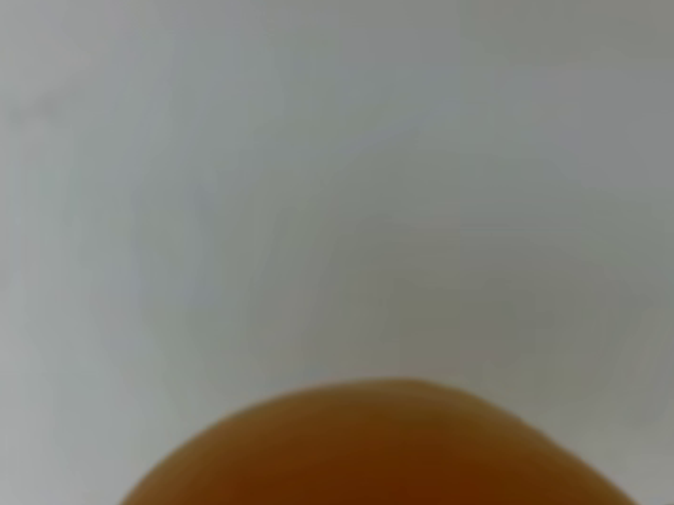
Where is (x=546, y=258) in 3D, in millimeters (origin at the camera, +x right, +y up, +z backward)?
(32, -1, -176)

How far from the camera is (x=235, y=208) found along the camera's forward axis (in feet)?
0.57

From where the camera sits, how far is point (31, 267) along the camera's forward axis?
6.75 inches

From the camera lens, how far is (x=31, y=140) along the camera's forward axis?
17.0cm

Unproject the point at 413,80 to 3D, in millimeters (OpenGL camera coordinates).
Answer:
(12, 26, -173)

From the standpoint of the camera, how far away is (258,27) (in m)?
0.17

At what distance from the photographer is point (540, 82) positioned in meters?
0.17

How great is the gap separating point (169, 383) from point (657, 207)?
0.08 meters

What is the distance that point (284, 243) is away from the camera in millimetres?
173

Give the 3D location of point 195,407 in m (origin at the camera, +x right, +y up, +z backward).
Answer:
(-0.022, -0.024, -0.174)

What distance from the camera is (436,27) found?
0.565ft

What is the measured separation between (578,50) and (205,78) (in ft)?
0.18

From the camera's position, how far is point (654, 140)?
0.17 m

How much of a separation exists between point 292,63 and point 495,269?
4.4 cm

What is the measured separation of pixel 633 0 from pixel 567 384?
59mm

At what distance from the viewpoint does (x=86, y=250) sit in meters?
0.17
